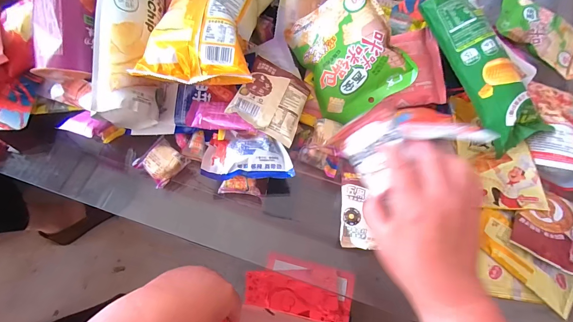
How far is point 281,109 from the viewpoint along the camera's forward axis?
36.9 centimetres

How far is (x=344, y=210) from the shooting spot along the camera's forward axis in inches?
14.49

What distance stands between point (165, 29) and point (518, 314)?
1070 mm

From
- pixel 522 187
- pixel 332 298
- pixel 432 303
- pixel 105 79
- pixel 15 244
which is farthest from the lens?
pixel 15 244

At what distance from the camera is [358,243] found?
358mm

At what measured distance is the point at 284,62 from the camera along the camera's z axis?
0.417 m

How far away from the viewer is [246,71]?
1.052ft

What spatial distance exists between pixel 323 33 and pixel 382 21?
7.1 cm

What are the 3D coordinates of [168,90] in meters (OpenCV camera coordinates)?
(-0.159, -0.094, 0.400)

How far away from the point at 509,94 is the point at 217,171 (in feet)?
1.238

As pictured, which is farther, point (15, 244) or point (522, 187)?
point (15, 244)

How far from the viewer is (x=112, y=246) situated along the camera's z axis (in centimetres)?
80.4

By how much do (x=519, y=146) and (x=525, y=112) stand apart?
0.146 feet

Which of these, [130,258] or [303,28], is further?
[130,258]

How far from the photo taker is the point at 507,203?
0.377m

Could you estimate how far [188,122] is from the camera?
0.366 m

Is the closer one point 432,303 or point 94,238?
point 432,303

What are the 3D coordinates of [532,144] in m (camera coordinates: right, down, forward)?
(0.332, -0.023, 0.415)

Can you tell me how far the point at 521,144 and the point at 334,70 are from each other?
0.269 m

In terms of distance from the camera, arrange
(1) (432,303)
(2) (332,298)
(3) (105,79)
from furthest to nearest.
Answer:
(2) (332,298)
(3) (105,79)
(1) (432,303)

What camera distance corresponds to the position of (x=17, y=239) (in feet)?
2.582

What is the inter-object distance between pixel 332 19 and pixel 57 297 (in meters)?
0.919

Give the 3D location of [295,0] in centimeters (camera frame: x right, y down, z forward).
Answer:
(1.3, -22.5, 42.0)
